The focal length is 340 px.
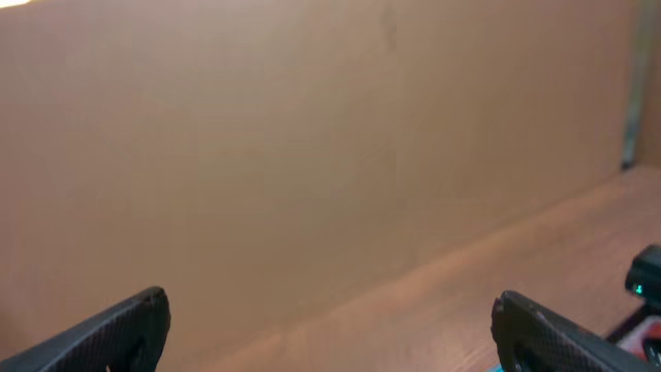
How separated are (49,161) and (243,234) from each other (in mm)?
359

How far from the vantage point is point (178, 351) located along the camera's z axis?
75.1 cm

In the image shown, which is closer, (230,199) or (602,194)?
(230,199)

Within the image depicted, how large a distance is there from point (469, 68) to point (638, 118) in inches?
22.58

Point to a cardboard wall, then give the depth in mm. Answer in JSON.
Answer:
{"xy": [311, 124], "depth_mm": 678}

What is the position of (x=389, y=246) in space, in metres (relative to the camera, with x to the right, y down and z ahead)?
(0.141, 0.144, 0.819)

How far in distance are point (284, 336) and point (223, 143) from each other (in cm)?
45.7

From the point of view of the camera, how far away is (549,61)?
78.2 cm

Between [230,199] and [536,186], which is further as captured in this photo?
[536,186]

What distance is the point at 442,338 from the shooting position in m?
0.65

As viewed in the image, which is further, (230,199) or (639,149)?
(639,149)

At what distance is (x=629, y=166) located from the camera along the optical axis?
3.154 feet

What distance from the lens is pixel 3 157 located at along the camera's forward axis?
1.808ft

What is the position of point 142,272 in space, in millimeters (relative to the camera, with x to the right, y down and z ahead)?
(-385, 172, 675)

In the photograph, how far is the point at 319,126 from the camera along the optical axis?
2.246 ft

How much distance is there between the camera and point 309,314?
0.81 m

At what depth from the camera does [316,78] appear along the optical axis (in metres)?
0.65

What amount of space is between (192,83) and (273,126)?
0.16 metres
